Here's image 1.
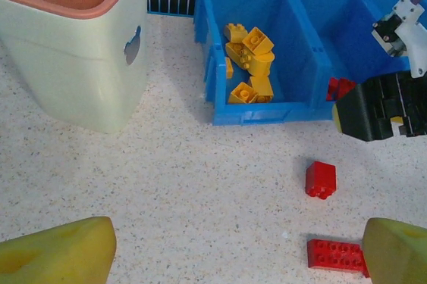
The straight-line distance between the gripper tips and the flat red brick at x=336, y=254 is 32.2 centimetres.
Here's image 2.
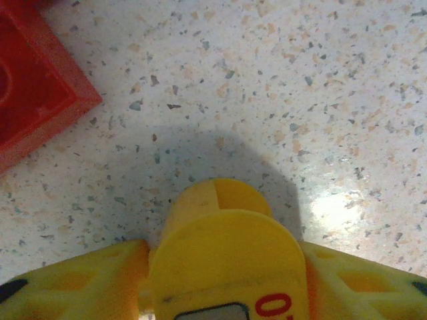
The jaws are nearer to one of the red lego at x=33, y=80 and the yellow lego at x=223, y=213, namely the yellow lego.
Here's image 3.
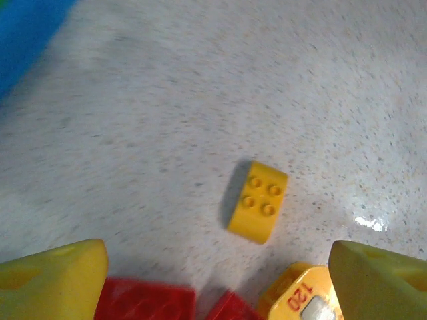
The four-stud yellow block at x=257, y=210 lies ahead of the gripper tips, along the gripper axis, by 9.0 centimetres.
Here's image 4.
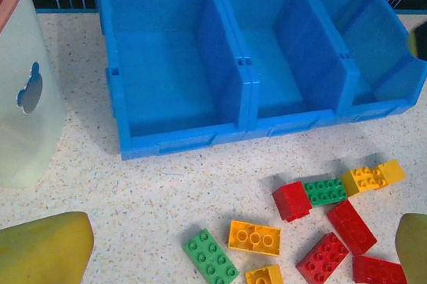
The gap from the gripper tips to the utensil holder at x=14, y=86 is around 24.3 centimetres.
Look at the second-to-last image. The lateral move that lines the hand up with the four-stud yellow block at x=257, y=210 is 3.0 centimetres to the right.
